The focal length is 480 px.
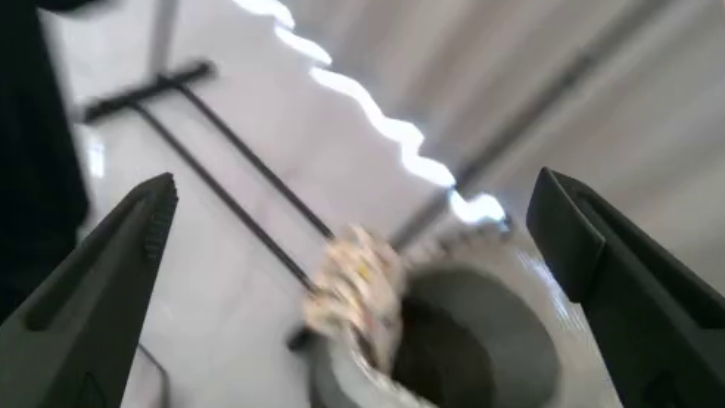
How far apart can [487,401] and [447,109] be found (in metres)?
0.78

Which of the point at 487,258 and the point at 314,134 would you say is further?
the point at 314,134

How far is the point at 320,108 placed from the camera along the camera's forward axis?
144.9 centimetres

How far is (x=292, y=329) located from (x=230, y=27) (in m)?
0.96

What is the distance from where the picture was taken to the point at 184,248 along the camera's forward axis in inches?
40.53

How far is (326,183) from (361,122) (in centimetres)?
28.3

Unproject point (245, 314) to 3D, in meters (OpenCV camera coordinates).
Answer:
(-0.255, 0.239, 1.020)

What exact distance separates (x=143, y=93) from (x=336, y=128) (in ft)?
1.82

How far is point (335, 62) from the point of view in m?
1.53

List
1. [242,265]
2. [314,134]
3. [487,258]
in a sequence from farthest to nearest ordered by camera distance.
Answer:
[314,134] > [242,265] > [487,258]

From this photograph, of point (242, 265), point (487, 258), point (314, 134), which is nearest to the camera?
point (487, 258)

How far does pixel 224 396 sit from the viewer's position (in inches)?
36.18

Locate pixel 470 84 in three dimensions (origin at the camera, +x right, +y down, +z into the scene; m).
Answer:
(0.292, -0.327, 1.327)

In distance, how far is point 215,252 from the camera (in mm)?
1059

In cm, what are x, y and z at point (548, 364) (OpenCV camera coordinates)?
(36.1, 31.3, 97.1)

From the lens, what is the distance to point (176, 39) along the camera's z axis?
52.62 inches

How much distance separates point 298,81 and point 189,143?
0.44 metres

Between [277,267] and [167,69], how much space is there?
2.086 feet

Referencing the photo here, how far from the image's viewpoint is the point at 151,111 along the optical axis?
116.7cm

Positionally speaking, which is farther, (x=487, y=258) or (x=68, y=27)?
(x=68, y=27)

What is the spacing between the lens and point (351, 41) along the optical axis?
145.9 centimetres

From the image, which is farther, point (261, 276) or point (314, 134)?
point (314, 134)

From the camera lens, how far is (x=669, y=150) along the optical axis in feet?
3.60
